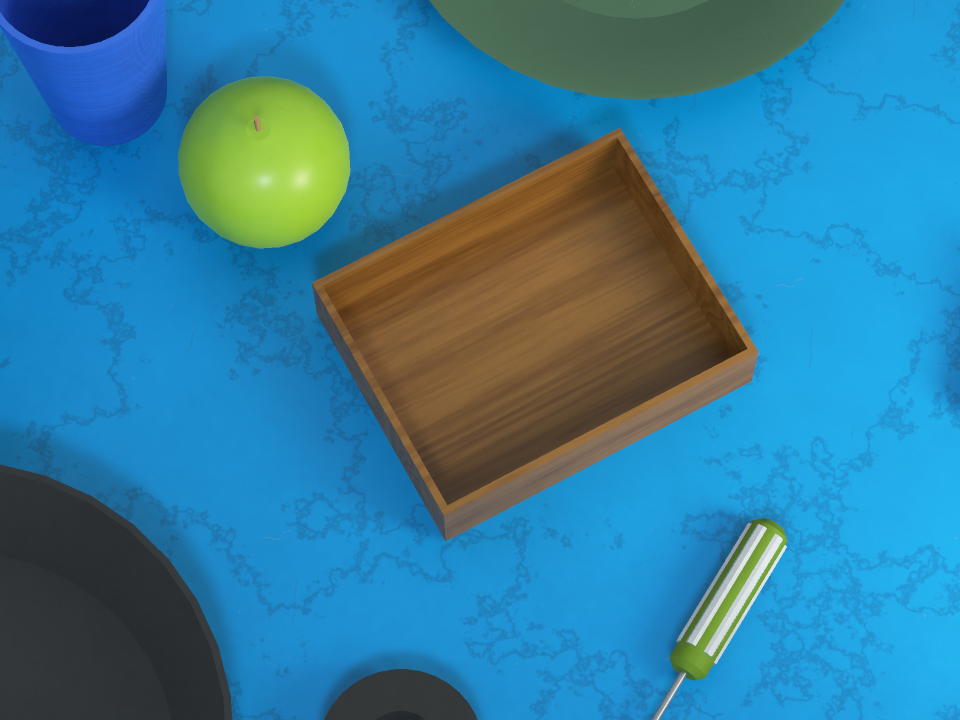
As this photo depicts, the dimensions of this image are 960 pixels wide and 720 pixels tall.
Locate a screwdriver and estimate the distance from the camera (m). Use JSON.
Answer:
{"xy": [725, 603], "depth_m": 1.198}

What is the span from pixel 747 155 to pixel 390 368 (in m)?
0.185

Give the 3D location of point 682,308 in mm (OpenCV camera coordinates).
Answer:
(87, -22, 1259)

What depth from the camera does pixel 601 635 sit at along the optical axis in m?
1.212

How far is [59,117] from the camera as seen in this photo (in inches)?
50.11

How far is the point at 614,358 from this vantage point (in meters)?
1.251

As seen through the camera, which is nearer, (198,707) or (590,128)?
(198,707)

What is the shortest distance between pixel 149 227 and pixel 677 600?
0.926 feet

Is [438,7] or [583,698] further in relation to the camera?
[438,7]

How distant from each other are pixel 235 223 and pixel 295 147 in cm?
4.2

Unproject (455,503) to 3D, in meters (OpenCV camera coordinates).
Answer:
(-0.010, 0.059, 1.195)

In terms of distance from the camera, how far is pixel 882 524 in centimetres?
122.8

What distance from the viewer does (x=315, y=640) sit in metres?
1.212

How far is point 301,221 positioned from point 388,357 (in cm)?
7.1

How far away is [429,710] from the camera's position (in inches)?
46.53

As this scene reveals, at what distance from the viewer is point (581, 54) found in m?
1.290

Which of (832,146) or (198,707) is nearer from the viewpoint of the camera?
(198,707)

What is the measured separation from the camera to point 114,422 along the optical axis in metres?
1.246
